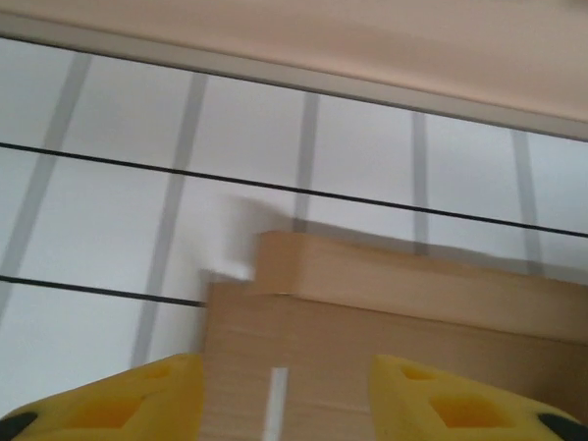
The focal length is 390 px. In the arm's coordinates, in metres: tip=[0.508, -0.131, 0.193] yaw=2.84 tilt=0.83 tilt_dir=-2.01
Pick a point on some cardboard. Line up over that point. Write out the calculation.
Cardboard: pixel (360, 327)
Where the gripper would land: (243, 374)
Gap right in the image: about 0.084 m
Gap up in the image: about 0.032 m
Image right, in the arm's axes = (cos(yaw), sin(yaw)) = (cos(2.84), sin(2.84)) = (-0.955, 0.297)
Image up, in the arm's axes = (-sin(yaw), cos(yaw)) = (-0.297, -0.955)
Move = gap right * image right + gap up * image up = 0.084 * (-0.955, 0.297) + 0.032 * (-0.297, -0.955) = (-0.090, -0.006) m
Target = tip + move = (0.508, -0.131) + (-0.090, -0.006) = (0.418, -0.137) m
Length of the move = sqrt((-0.090)^2 + (-0.006)^2) = 0.090 m
Lined up already (within 0.02 m)? 0.090 >= 0.02, so no
